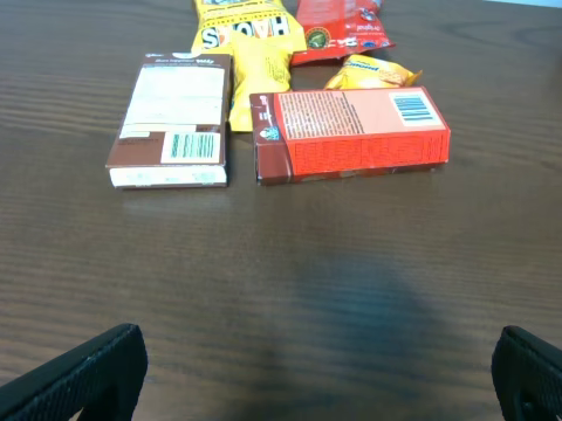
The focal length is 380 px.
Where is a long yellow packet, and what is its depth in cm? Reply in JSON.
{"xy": [258, 18], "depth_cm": 38.2}
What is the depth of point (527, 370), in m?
0.080
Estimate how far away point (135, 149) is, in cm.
25.6
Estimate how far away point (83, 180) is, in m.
0.271
